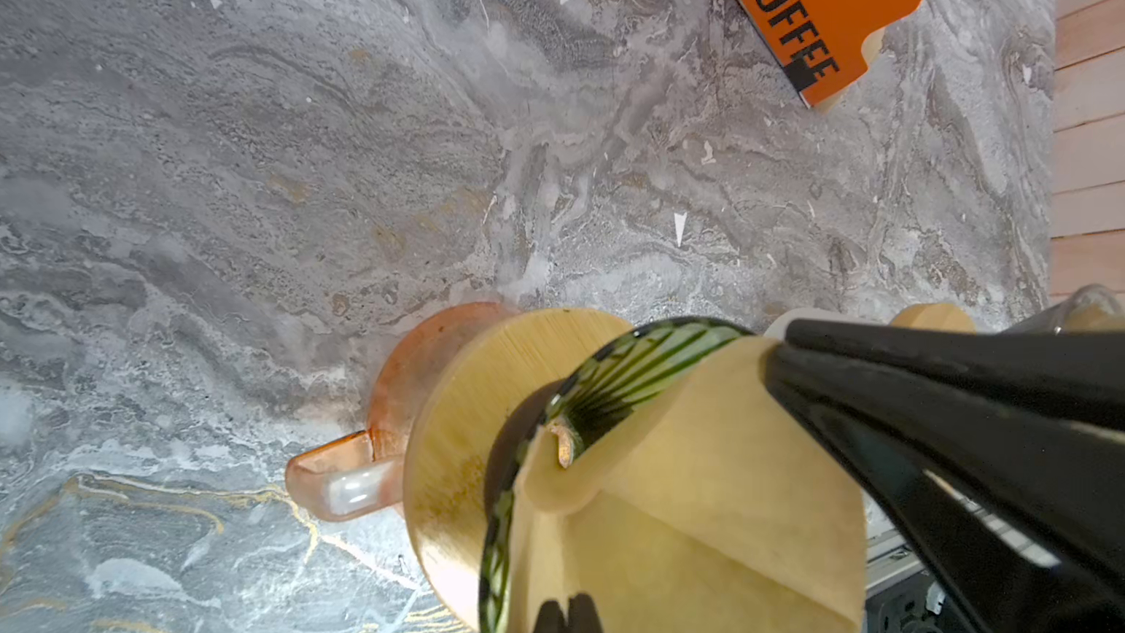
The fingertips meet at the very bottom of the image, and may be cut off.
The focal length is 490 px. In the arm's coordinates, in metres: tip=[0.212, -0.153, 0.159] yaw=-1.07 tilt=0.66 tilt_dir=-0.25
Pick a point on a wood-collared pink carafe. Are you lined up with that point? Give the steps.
Wood-collared pink carafe: at (341, 483)
Where the gripper would land if lowered vertically: (476, 536)
Error right in the picture ~ -0.033 m
Error up in the picture ~ 0.013 m
Picture right, in the arm's axes = (cos(yaw), sin(yaw)) = (cos(-1.07), sin(-1.07)) = (0.480, -0.877)
Picture up, in the arm's axes = (-sin(yaw), cos(yaw)) = (0.877, 0.480)
Move = error right * picture right + error up * picture up = -0.033 * (0.480, -0.877) + 0.013 * (0.877, 0.480) = (-0.004, 0.035) m
Goal = tip + move = (0.212, -0.153) + (-0.004, 0.035) = (0.208, -0.118) m
Length of the move = sqrt((-0.004)**2 + 0.035**2) = 0.035 m
Lined up (within 0.02 m)? 0.035 >= 0.02, so no
